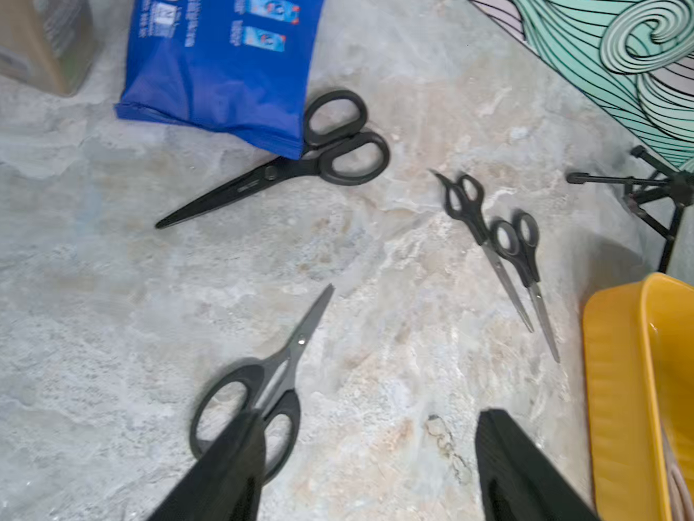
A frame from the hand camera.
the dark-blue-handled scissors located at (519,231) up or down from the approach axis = down
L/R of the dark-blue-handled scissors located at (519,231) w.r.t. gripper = right
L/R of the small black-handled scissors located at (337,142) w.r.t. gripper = left
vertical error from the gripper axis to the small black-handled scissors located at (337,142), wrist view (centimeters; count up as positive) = 2.0
